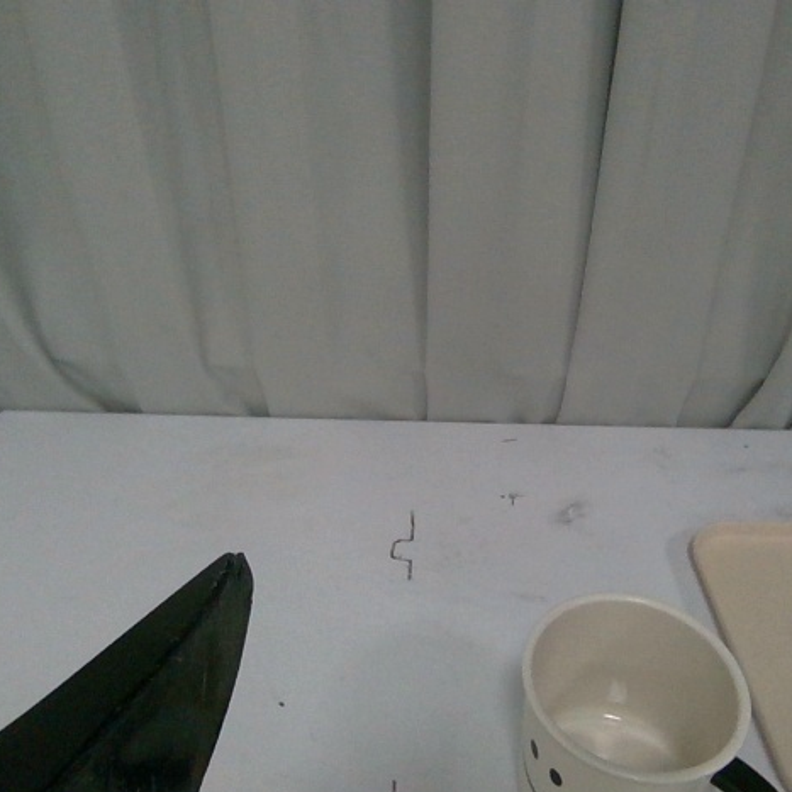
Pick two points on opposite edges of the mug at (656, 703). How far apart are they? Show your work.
Real size ≈ 9.0 cm
Edge pixels: (524, 703), (748, 703)
Size in pixels = 748 - 524 = 224 px
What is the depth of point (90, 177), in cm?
47.5
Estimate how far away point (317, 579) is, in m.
0.454
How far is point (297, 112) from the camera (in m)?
0.450
